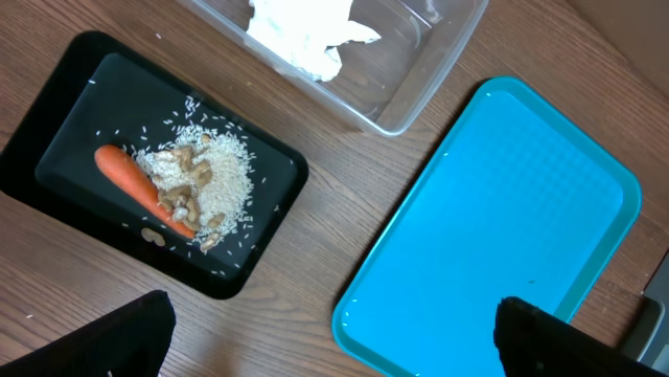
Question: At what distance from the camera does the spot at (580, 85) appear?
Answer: About 46.9 centimetres.

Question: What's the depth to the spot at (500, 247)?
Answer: About 46.5 centimetres.

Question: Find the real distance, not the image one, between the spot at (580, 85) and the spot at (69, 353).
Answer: About 59.0 centimetres.

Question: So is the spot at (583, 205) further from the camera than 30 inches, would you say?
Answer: No.

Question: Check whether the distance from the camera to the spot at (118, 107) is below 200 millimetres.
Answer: No.

